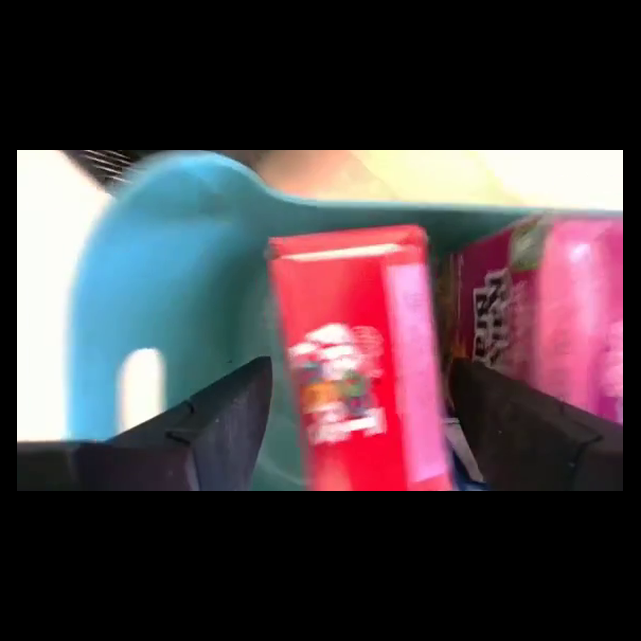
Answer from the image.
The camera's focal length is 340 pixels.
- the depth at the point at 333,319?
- ~8.6cm
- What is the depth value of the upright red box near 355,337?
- ~8.6cm
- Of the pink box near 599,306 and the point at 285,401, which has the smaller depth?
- the pink box near 599,306
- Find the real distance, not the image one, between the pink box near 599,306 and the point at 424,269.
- ~4.4cm
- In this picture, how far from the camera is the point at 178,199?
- ~10.7cm
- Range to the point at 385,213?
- ~13.4cm
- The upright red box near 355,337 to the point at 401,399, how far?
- ~1.9cm
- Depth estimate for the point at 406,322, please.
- ~8.5cm
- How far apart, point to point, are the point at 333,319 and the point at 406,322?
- ~1.8cm
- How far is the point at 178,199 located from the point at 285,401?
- ~13.9cm
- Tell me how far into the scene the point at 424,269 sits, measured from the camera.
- ~8.4cm
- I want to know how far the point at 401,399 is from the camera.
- ~8.6cm
